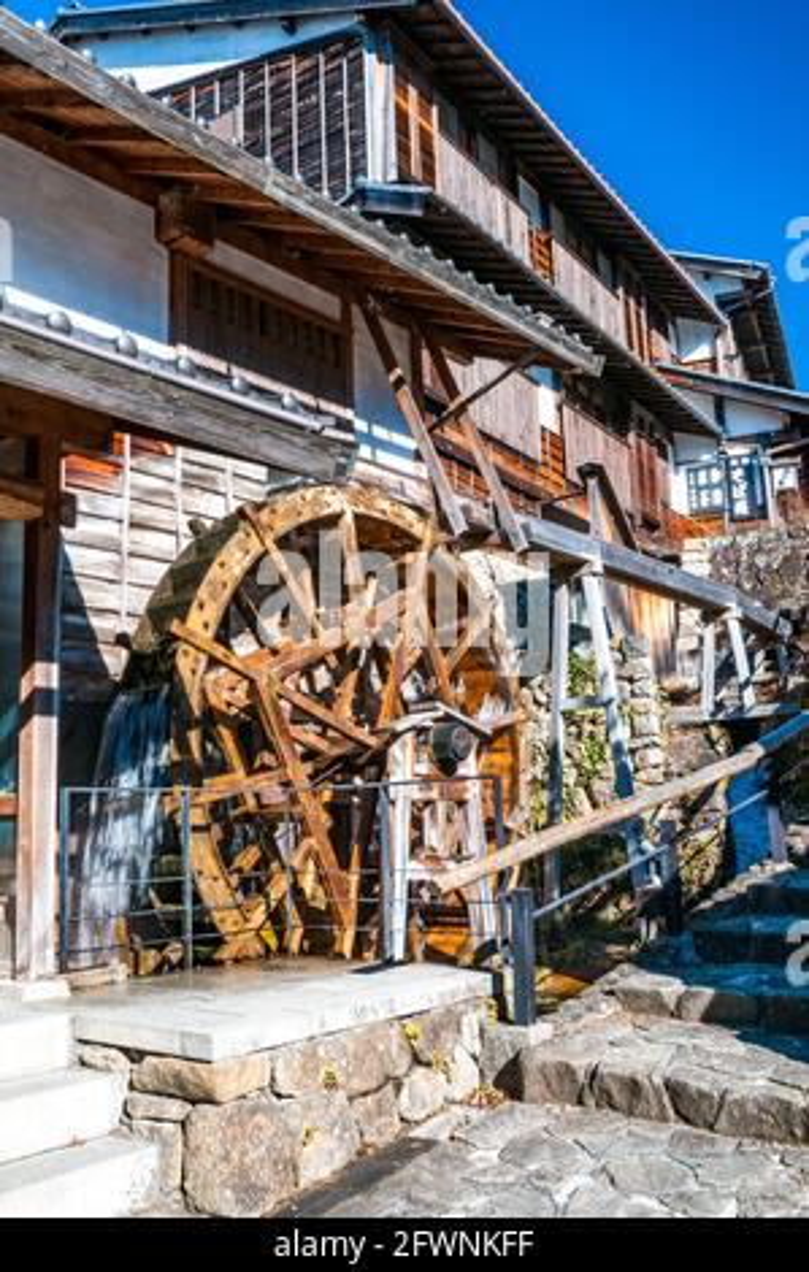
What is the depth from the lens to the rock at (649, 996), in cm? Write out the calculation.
Edges: (614, 986), (680, 998)
True span parallel to the image plane ≈ 34.0 cm
Span in pixels = √((680 − 614)² + (998 − 986)²) = 67 px
Focal length ≈ 1110 px
Depth = focal length × true span ÷ span in pixels = 1110 × 34.0 ÷ 67 = 563.3 cm
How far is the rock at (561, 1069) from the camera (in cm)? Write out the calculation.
Edges: (518, 1065), (594, 1065)
True span parallel to the image plane ≈ 32.3 cm
Span in pixels = 594 − 518 = 76 px
Depth = focal length × true span ÷ span in pixels = 1110 × 32.3 ÷ 76 = 471.8 cm
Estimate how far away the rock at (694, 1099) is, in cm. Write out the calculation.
Edges: (693, 1069), (693, 1126)
True span parallel to the image plane ≈ 22.4 cm
Span in pixels = 1126 − 1069 = 57 px
Depth = focal length × true span ÷ span in pixels = 1110 × 22.4 ÷ 57 = 436.2 cm
